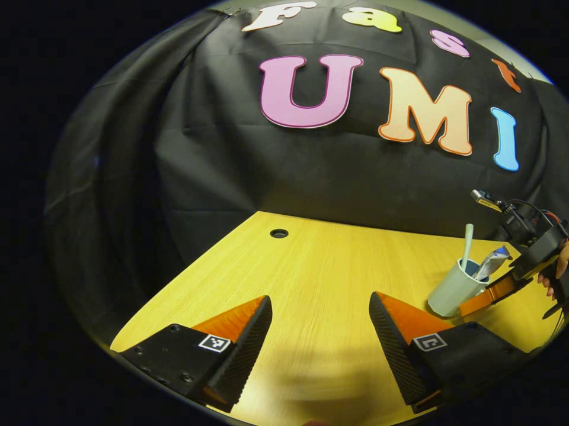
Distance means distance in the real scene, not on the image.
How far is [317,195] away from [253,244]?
259 millimetres

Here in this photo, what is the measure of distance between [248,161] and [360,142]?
0.343 meters

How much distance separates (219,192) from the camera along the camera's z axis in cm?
61.3

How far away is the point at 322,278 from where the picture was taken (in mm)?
355

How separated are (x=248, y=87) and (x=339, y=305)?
0.690 meters

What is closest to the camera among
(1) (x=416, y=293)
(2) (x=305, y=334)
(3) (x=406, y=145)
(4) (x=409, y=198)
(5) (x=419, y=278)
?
(2) (x=305, y=334)

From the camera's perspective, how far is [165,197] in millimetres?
638

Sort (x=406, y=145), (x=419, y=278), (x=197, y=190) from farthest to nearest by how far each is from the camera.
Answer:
(x=197, y=190), (x=406, y=145), (x=419, y=278)

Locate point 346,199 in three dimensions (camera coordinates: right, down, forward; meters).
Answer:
(0.189, -0.049, 0.558)

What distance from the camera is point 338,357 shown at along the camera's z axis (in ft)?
0.595

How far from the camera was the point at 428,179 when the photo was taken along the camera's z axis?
18.10 inches

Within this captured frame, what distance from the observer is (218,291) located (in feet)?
0.992

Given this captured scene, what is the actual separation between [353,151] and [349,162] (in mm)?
38

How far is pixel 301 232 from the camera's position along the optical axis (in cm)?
53.7

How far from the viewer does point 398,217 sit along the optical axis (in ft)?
1.771

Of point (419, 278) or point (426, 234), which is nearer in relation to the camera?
point (419, 278)

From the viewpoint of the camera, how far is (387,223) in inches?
21.99

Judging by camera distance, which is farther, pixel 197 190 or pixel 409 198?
pixel 197 190

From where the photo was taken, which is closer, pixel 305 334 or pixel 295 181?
pixel 305 334

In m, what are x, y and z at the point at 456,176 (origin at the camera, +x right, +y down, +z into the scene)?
(0.551, -0.144, 0.418)

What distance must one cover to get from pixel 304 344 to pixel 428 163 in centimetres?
61.8

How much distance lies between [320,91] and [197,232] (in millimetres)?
688

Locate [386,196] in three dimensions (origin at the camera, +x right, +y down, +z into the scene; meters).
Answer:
(0.313, -0.060, 0.523)
